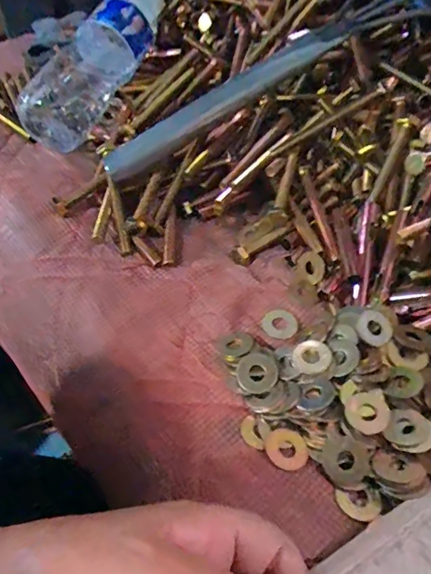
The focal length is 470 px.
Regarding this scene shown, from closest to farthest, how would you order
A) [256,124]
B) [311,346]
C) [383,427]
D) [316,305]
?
[383,427], [311,346], [316,305], [256,124]

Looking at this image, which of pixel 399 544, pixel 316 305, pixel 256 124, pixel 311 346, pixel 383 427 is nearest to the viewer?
pixel 399 544

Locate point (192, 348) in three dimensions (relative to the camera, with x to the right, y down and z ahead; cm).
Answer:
(-1.6, 4.2, 31.2)

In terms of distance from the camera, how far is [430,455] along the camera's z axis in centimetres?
25.1

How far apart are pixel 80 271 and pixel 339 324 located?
0.20 meters

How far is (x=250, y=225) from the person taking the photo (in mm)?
397

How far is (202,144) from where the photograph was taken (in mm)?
405

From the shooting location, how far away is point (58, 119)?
1.447 ft

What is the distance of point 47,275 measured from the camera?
0.37 m

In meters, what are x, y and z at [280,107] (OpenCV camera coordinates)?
(0.061, -0.167, 0.448)

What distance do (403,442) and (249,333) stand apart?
0.382 feet

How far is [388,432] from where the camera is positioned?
0.26 meters

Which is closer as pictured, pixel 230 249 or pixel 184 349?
pixel 184 349

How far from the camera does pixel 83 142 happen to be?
466 mm

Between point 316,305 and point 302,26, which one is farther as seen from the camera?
point 302,26

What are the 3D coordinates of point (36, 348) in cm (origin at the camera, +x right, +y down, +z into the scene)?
(-13.7, 4.7, 35.6)

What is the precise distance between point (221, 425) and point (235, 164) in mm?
229

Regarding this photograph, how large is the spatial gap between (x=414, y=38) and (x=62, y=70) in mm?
323

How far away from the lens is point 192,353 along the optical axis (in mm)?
309

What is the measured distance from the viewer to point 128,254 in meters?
0.37

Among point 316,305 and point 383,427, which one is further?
point 316,305

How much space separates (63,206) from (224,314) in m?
0.17

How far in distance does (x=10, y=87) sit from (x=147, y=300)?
1.141ft
